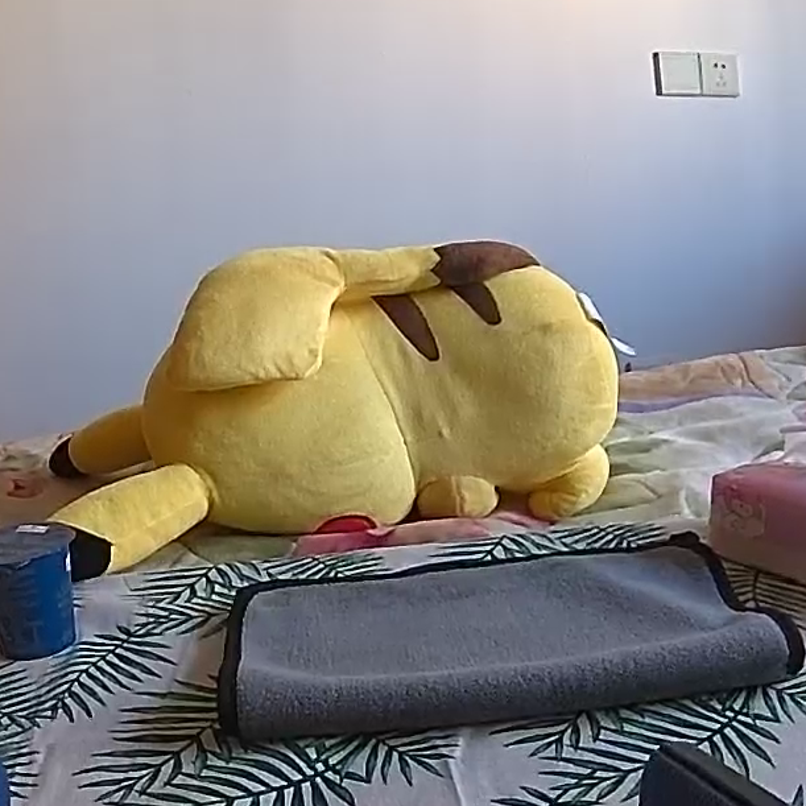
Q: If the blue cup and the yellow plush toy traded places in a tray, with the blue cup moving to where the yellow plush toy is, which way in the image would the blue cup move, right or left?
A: right
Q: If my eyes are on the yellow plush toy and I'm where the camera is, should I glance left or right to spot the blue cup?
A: left
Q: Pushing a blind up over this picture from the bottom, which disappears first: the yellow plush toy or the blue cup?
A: the blue cup
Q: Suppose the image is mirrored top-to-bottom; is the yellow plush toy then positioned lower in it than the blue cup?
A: yes
